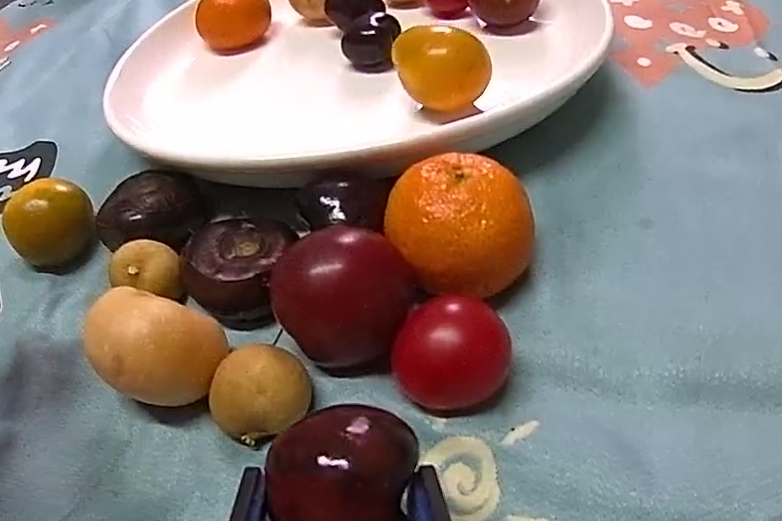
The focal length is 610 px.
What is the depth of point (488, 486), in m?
0.150
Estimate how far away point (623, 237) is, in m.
0.194
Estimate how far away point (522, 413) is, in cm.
16.1
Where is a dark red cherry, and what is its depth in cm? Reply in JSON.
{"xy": [344, 497], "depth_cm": 10.7}
